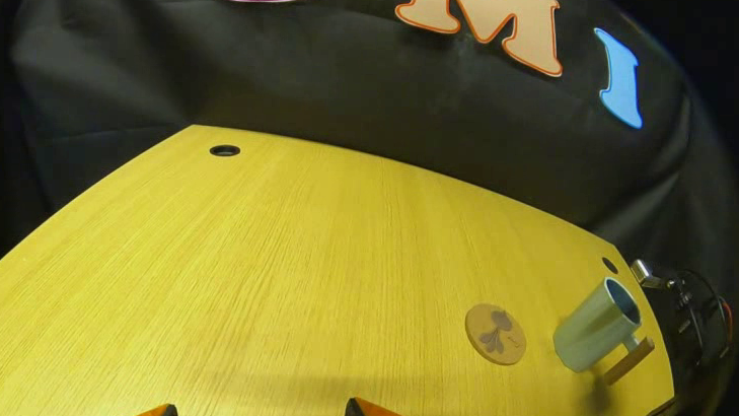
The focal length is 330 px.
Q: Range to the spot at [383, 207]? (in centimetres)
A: roughly 46.6 cm
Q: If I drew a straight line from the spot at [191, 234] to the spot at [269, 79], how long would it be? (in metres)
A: roughly 0.407 m
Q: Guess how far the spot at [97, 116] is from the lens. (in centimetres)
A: roughly 47.3 cm
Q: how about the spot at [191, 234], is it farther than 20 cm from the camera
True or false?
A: true
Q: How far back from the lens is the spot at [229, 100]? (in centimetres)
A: roughly 57.4 cm
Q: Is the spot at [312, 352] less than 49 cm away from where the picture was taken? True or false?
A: true
